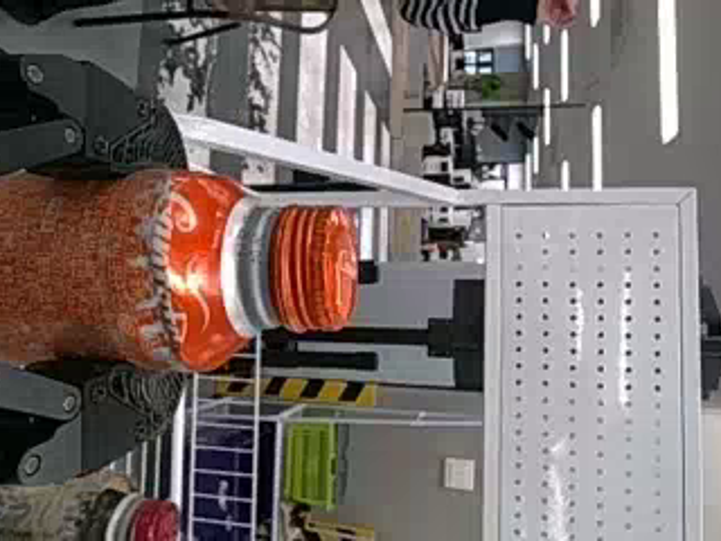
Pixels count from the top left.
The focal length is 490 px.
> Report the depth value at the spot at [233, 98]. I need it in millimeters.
2500 millimeters.
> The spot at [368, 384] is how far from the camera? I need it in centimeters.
215.1 centimeters.
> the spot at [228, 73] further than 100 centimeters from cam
Yes.
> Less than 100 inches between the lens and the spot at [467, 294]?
Yes.
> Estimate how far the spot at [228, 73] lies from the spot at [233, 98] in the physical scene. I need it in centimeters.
12.0 centimeters.
